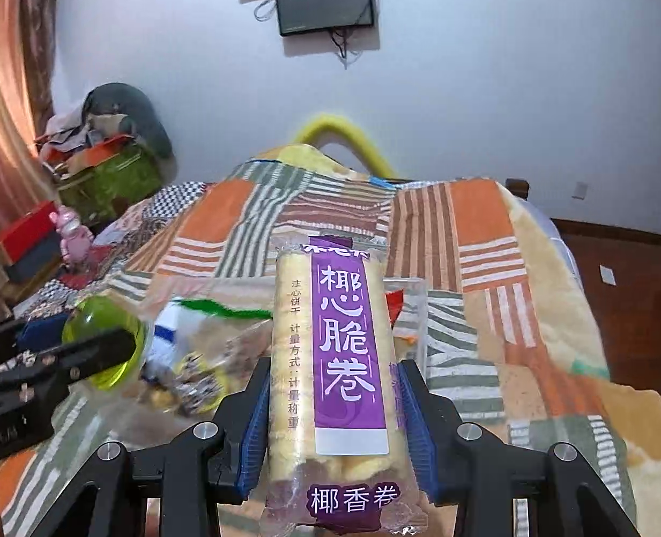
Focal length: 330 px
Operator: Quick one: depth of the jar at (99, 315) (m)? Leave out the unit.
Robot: 0.144
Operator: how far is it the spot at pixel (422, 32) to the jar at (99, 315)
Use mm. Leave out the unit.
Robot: 1463
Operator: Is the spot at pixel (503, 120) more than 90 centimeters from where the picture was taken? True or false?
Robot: true
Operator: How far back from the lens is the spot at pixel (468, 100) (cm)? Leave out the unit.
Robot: 121.7
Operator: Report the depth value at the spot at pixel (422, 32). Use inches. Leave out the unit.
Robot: 42.6
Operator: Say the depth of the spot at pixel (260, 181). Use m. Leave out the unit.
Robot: 0.719
